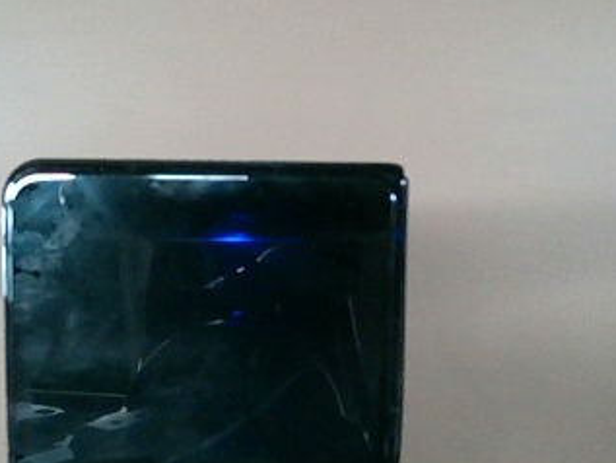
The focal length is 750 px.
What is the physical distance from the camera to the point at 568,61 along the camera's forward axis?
32.3 centimetres

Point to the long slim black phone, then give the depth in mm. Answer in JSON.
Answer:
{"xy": [205, 382], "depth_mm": 141}

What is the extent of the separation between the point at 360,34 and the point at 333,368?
0.656 ft

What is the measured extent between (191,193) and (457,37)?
208mm

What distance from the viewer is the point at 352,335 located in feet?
0.466

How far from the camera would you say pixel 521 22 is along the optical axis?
0.319 meters

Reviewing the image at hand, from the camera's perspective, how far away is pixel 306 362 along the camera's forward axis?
14.2 cm

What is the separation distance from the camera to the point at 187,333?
141 millimetres

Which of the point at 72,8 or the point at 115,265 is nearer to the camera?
the point at 115,265

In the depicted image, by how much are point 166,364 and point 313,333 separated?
0.029m

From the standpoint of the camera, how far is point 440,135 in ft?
1.045

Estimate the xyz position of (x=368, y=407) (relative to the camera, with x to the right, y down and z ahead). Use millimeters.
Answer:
(11, 34, 143)

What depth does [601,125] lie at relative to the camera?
0.327m

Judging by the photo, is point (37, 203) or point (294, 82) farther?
point (294, 82)

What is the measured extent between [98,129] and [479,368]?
18.9 centimetres

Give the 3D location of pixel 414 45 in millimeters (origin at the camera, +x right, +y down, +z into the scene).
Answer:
(43, -76, 314)

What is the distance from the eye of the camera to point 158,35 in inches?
11.84
